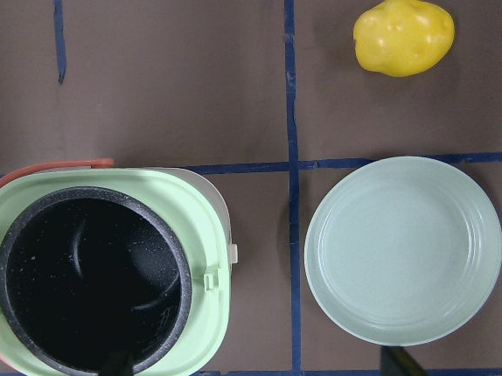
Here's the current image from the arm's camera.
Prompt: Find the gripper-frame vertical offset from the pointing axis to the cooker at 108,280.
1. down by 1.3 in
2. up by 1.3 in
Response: 1

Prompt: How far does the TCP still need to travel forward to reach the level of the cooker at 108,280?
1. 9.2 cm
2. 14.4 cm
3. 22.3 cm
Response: 3

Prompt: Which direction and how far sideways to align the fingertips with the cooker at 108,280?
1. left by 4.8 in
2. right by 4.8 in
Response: 1

